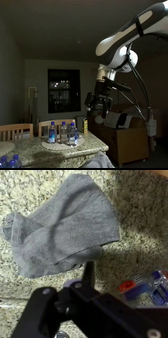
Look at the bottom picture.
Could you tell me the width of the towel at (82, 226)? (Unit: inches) 8.2 inches
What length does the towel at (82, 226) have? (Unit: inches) 12.1 inches
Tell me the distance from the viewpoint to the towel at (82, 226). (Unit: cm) 47.8 centimetres
